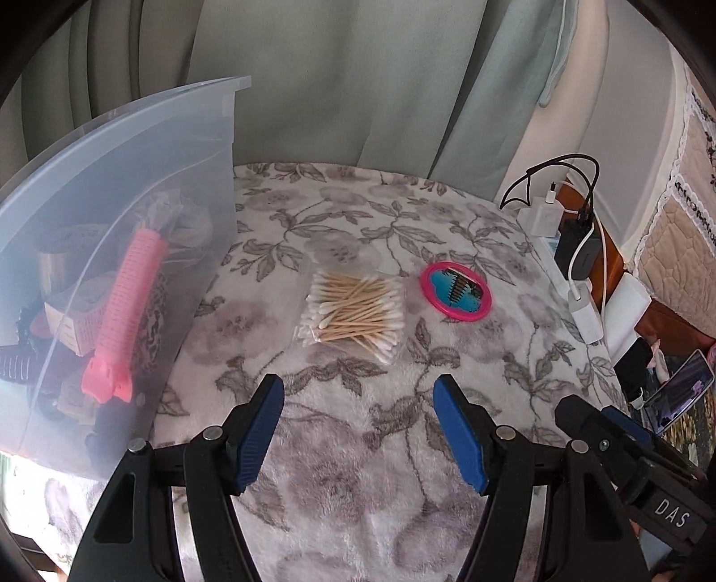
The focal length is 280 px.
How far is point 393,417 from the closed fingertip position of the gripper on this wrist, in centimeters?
5.4

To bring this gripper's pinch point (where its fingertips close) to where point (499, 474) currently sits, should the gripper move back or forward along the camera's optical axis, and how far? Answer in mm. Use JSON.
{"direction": "back", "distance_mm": 72}

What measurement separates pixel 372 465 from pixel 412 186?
0.364 metres

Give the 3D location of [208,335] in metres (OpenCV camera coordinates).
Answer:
(-0.111, 0.021, 0.185)

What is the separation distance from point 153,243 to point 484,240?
0.339m

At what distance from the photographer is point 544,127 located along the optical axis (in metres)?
0.283

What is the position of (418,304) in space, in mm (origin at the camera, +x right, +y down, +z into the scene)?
(53, -3, 228)

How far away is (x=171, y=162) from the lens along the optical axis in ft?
0.369

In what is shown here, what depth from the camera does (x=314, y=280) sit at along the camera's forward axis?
200mm

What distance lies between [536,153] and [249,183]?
0.449 meters

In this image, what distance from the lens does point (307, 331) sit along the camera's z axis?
0.578ft

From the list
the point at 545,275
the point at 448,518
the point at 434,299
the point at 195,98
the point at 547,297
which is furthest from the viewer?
the point at 545,275

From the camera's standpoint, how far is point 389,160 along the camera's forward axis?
0.350 meters

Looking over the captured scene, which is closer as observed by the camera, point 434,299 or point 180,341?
point 180,341

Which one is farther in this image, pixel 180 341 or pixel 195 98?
pixel 180 341

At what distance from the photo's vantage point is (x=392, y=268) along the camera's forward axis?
254mm

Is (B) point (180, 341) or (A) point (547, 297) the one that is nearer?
(B) point (180, 341)

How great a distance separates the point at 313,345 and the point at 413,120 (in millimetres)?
305

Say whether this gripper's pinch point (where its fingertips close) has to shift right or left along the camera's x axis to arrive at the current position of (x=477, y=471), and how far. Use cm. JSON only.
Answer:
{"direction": "right", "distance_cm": 3.6}

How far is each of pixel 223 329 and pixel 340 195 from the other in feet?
0.754

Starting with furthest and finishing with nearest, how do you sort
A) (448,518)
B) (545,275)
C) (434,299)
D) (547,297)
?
(545,275)
(547,297)
(434,299)
(448,518)

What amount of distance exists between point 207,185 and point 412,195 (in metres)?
0.279

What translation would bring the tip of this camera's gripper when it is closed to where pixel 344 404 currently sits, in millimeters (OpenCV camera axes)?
(-7, 27, 36)

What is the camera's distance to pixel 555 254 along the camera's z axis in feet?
0.894

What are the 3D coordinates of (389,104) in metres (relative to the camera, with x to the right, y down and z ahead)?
(0.042, -0.255, 0.273)

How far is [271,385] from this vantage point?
0.104 metres

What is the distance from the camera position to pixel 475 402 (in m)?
0.174
